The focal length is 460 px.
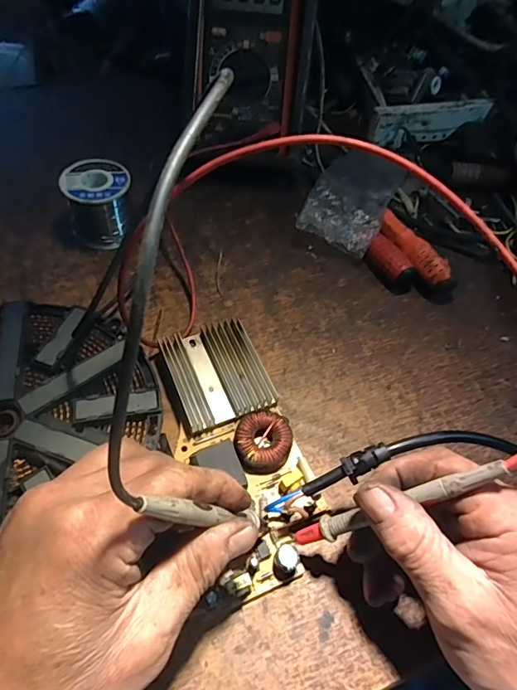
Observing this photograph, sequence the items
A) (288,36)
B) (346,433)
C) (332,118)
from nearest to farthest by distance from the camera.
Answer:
(346,433) < (288,36) < (332,118)

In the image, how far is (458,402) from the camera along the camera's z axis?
1.071ft

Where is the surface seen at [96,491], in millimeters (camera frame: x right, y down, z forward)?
(-66, 59, 188)

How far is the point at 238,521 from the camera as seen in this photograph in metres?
0.204

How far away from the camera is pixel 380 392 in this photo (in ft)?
1.071

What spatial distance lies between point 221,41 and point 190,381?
1.000 feet

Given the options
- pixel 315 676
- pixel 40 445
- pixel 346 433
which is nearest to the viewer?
pixel 315 676

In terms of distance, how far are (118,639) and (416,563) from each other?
0.405 feet

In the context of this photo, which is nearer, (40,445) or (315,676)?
(315,676)

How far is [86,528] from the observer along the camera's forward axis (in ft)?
0.528

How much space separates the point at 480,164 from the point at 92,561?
18.41 inches

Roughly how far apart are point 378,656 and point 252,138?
0.390m

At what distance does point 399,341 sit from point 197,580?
232mm

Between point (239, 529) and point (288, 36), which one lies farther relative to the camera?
point (288, 36)

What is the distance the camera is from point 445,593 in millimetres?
194

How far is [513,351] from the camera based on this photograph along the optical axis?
356 mm

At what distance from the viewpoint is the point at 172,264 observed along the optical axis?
37.7 centimetres

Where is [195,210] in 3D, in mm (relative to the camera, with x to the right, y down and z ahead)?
(-56, -120, 413)

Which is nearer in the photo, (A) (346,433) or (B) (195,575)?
(B) (195,575)

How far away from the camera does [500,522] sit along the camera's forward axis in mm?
197

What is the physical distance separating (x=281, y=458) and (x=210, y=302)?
13.8 centimetres

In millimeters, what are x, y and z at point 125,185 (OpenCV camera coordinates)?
(-102, -123, 356)

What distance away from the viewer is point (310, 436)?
0.304 metres
